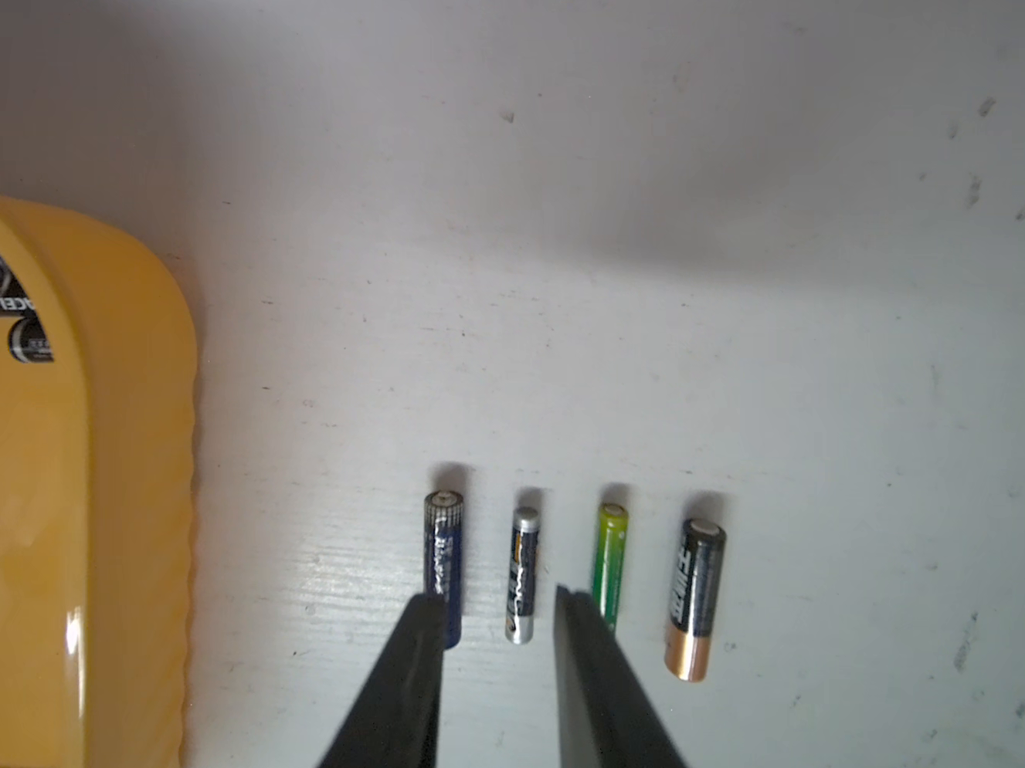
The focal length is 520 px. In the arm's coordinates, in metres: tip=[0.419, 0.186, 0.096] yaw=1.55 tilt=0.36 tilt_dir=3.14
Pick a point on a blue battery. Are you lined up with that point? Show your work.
Blue battery: at (443, 502)
Where the gripper would land: (495, 458)
Offset right in the picture ≈ -0.017 m
Offset up in the picture ≈ -0.010 m
Picture right, in the arm's axes = (cos(yaw), sin(yaw)) = (cos(1.55), sin(1.55)) = (0.021, 1.000)
Picture up, in the arm's axes = (-sin(yaw), cos(yaw)) = (-1.000, 0.021)
Move = offset right * picture right + offset up * picture up = -0.017 * (0.021, 1.000) + (-0.010) * (-1.000, 0.021) = (0.010, -0.017) m
Target = tip + move = (0.419, 0.186) + (0.010, -0.017) = (0.429, 0.169) m
Distance to move = sqrt(0.010^2 + (-0.017)^2) = 0.01972 m
Lined up (within 0.02 m)? 0.01972 < 0.02, so yes
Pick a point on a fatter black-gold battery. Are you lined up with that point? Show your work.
Fatter black-gold battery: at (701, 544)
Where the gripper would land: (495, 458)
Offset right in the picture ≈ 0.066 m
Offset up in the picture ≈ -0.023 m
Picture right, in the arm's axes = (cos(yaw), sin(yaw)) = (cos(1.55), sin(1.55)) = (0.021, 1.000)
Picture up, in the arm's axes = (-sin(yaw), cos(yaw)) = (-1.000, 0.021)
Move = offset right * picture right + offset up * picture up = 0.066 * (0.021, 1.000) + (-0.023) * (-1.000, 0.021) = (0.024, 0.066) m
Target = tip + move = (0.419, 0.186) + (0.024, 0.066) = (0.443, 0.252) m
Distance to move = sqrt(0.024^2 + 0.066^2) = 0.070 m
Lined up (within 0.02 m)? 0.070 >= 0.02, so no
